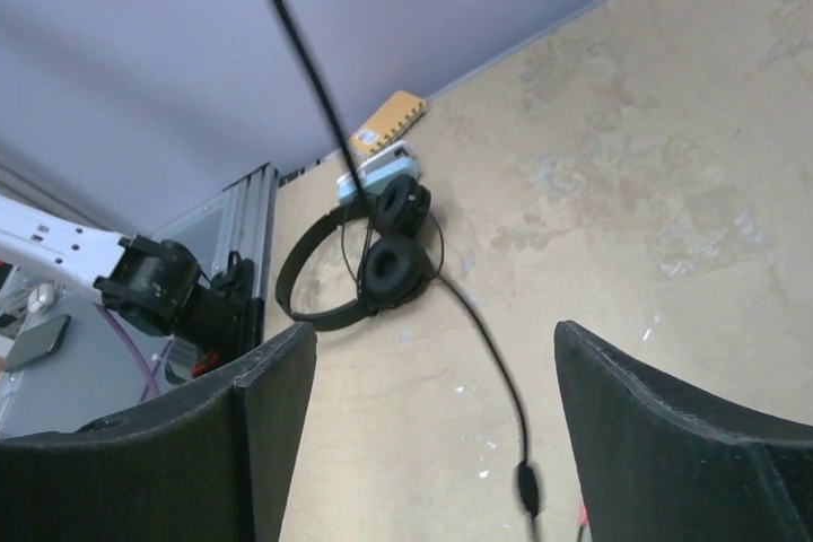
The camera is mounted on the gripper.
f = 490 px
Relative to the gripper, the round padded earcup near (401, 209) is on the left.
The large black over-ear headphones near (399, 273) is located 31.1 cm from the end effector's fingertips.
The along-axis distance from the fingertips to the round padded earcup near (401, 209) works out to 27.0 cm.
